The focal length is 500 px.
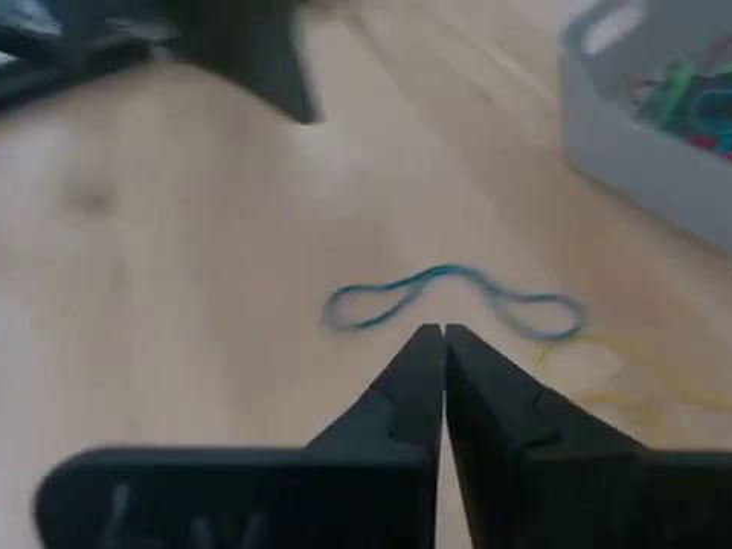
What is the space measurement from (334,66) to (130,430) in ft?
1.113

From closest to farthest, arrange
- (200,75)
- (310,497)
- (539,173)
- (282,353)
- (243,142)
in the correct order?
(310,497)
(282,353)
(539,173)
(243,142)
(200,75)

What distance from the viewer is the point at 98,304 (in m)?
0.326

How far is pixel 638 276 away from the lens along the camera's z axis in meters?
0.256

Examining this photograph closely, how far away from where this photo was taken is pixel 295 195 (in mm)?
351

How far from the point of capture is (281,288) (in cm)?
30.2

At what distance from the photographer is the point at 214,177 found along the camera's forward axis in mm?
382

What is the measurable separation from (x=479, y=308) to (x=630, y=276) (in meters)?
0.083

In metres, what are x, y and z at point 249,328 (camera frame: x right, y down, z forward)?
(-0.067, 0.031, 0.290)

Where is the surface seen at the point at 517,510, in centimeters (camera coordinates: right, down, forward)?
(2.0, 3.1, 6.4)

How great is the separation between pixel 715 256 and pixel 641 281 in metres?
0.044

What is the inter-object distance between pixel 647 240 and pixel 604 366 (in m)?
0.086

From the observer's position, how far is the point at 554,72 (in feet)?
1.251

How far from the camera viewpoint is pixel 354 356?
0.865 ft

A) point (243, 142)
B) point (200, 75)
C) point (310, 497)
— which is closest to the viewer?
point (310, 497)

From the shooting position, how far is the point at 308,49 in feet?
1.563

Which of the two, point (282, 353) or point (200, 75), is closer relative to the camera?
point (282, 353)

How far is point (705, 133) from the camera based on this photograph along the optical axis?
0.840 ft

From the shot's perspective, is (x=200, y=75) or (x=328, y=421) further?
(x=200, y=75)

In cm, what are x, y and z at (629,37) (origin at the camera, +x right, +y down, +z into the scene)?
(17.0, -15.3, 30.7)

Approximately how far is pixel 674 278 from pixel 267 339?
0.732ft

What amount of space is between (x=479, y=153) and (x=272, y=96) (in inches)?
5.65

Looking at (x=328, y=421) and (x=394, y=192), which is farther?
(x=394, y=192)
